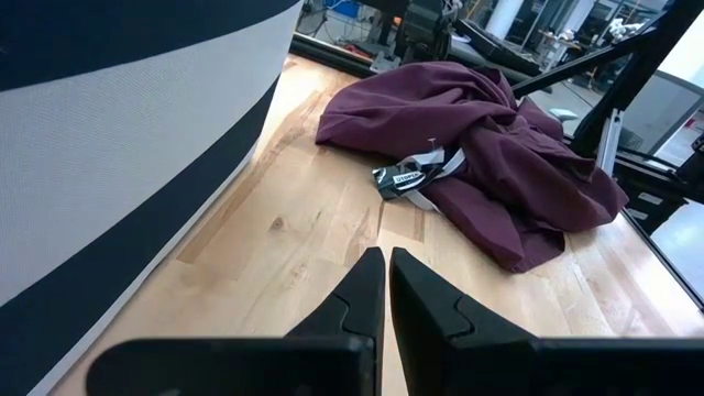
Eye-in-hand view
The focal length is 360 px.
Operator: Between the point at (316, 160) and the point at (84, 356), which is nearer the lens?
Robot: the point at (84, 356)
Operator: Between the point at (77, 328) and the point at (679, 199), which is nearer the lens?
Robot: the point at (77, 328)
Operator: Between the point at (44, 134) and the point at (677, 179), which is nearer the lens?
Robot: the point at (44, 134)
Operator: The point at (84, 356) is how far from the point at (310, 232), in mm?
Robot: approx. 170 millimeters
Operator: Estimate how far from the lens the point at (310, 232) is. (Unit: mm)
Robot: approx. 306 millimeters
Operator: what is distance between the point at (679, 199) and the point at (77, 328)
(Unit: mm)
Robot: approx. 1018 millimeters
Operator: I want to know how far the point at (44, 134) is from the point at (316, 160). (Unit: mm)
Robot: approx. 331 millimeters
